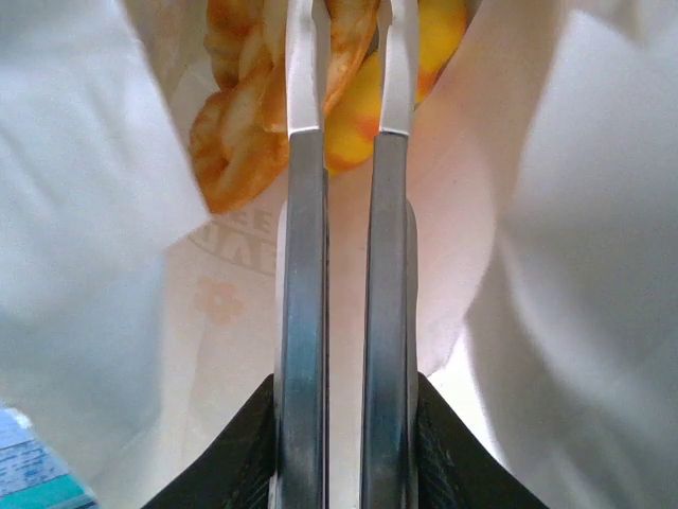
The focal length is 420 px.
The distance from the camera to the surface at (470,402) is 0.20 meters.
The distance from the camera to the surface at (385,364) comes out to 0.08 meters.
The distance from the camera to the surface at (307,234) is 0.08 meters.
